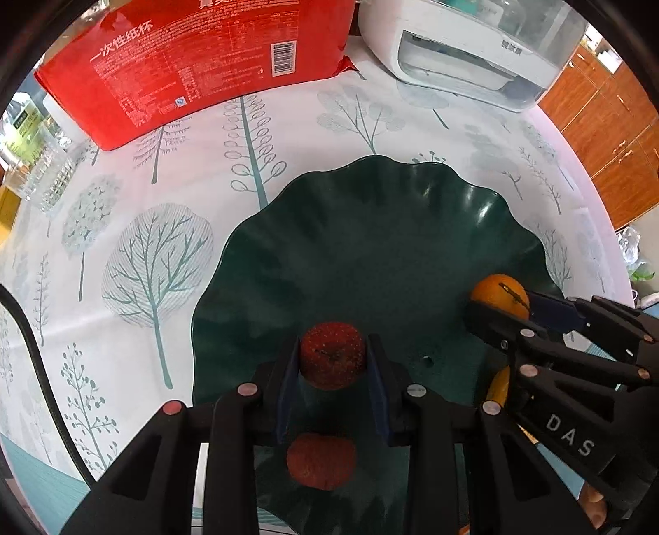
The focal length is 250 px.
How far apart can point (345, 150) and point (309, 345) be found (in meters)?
0.145

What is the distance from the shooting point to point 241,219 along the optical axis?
0.153m

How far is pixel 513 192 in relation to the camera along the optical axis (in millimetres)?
180

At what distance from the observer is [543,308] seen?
0.110 meters

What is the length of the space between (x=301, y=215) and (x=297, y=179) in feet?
0.068

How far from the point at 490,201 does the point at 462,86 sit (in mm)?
203

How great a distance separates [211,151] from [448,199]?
0.179 metres

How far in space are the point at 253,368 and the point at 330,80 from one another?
10.55 inches

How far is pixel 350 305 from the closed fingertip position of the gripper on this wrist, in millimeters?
24

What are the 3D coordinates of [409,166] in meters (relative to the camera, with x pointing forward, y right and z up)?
(0.144, 0.052, 0.071)

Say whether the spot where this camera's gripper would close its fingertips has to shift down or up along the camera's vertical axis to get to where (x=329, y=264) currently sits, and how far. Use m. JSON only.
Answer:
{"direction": "up", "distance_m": 0.042}

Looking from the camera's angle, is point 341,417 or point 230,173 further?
point 230,173

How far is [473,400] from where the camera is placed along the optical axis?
125 mm

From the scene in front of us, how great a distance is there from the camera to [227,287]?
118 millimetres

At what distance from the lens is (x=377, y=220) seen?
0.145 metres

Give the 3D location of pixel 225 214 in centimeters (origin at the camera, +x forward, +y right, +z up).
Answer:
(15.4, -6.7, 4.2)

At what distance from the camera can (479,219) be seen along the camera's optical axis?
0.477ft

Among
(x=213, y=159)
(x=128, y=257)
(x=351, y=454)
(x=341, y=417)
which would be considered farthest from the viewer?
(x=213, y=159)

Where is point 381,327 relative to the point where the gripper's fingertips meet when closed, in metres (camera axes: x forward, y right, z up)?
(0.003, 0.029, 0.008)

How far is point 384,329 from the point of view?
133 millimetres

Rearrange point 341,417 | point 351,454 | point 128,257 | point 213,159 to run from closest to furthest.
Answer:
point 351,454
point 341,417
point 128,257
point 213,159

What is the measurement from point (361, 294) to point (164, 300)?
12.1 cm

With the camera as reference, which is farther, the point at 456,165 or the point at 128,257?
the point at 456,165

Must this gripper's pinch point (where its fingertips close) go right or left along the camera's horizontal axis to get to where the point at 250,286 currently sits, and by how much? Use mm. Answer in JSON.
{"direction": "left", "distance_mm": 39}

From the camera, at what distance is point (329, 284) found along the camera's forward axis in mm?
136

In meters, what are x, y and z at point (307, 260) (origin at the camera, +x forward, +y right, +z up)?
(0.135, -0.011, 0.010)
